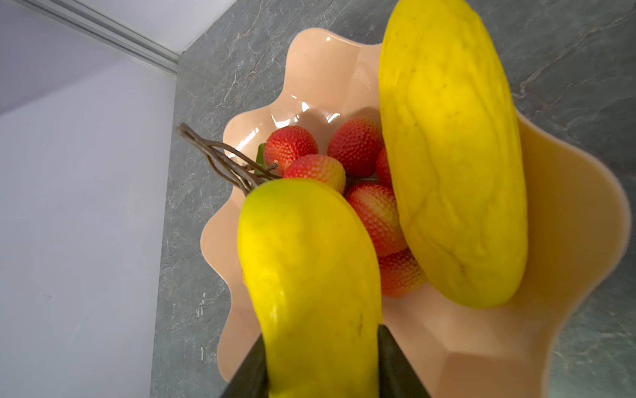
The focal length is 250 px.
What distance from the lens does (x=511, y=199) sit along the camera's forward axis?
85 millimetres

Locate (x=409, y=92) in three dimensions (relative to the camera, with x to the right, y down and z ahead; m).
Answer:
(0.035, -0.038, 0.094)

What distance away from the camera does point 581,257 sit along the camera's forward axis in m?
0.083

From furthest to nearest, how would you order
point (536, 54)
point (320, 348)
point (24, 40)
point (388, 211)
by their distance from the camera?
point (24, 40) > point (536, 54) > point (388, 211) > point (320, 348)

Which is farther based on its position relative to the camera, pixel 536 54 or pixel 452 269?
pixel 536 54

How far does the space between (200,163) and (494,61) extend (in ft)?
1.315

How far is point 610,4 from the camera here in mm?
126

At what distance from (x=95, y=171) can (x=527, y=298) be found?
608 millimetres

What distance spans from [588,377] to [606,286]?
0.141ft

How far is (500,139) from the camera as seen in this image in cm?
8.4

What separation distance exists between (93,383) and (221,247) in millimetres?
429

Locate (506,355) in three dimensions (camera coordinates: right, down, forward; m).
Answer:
(0.080, 0.062, 0.106)

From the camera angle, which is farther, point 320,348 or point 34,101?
point 34,101

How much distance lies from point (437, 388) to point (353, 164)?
0.401 ft

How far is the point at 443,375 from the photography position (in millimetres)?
130

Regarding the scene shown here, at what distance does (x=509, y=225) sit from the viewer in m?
0.086

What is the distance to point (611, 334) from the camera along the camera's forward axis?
117 mm

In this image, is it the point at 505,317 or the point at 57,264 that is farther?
the point at 57,264

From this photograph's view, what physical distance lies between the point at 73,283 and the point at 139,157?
229mm

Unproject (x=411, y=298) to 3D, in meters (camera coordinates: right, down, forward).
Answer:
(0.061, 0.060, 0.162)

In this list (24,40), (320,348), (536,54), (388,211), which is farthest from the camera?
(24,40)

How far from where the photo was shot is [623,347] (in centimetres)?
11.4

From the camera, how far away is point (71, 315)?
1.396 ft
